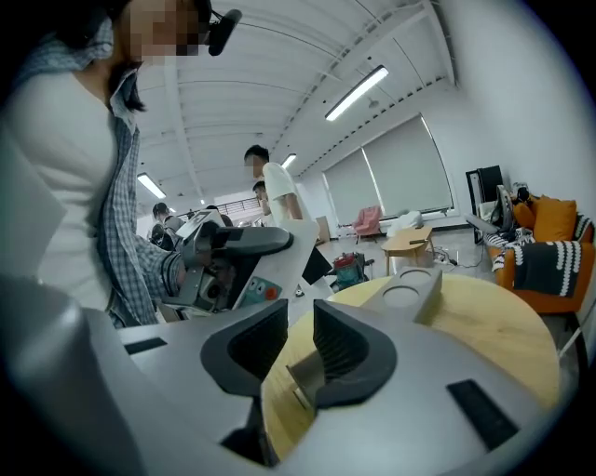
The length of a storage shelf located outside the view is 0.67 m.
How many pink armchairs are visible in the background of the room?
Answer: One pink armchair.
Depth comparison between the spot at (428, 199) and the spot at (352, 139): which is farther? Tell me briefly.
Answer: Farther: the spot at (352, 139)
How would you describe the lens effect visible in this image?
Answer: Wide-angle fisheye distortion with dark corners.
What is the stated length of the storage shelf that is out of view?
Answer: The stated length of the storage shelf is 0.67 m.
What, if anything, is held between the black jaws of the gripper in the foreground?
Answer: A small, flat, greyish piece is visible at the jaws, but it is unclear whether it is being gripped.
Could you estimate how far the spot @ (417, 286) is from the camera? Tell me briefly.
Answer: It's about 0.8 feet away.
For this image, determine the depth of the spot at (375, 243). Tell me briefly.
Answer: Roughly 10.6 feet.
